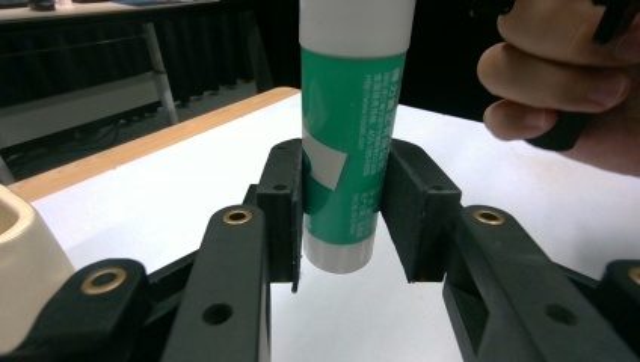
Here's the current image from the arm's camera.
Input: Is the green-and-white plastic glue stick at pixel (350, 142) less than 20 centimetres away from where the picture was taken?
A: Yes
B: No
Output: A
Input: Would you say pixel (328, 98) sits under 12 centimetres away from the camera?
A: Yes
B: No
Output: A
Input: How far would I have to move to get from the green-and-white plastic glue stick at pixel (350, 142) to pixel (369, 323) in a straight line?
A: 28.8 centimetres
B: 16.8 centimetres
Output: B
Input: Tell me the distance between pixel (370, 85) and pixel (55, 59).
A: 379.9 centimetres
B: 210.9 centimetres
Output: B
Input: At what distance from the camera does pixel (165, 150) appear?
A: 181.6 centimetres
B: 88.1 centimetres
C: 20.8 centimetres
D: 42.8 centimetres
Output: D
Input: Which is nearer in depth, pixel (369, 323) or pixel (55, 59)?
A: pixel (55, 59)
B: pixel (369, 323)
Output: B
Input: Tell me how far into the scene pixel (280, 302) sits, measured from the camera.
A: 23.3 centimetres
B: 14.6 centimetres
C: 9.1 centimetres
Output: A
